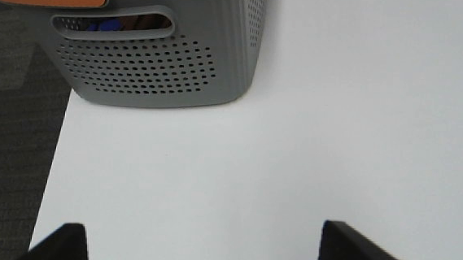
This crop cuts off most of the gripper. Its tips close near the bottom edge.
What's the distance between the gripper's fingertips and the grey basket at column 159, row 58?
13.0 in, roughly.
